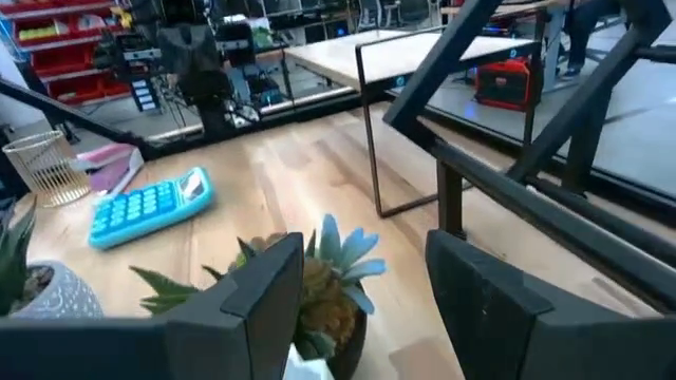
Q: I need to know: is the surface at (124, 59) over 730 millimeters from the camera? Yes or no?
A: No.
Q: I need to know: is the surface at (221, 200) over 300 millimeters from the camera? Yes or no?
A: Yes.
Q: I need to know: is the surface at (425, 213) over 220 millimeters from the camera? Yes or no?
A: Yes.
